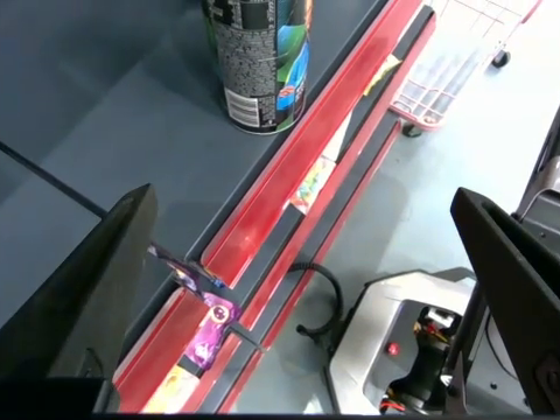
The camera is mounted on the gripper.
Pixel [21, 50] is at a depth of 31.9 cm.
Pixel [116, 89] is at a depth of 30.5 cm.
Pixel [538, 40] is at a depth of 165.2 cm.
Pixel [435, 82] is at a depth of 146.1 cm.
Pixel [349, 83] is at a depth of 33.5 cm.
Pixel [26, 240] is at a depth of 25.5 cm.
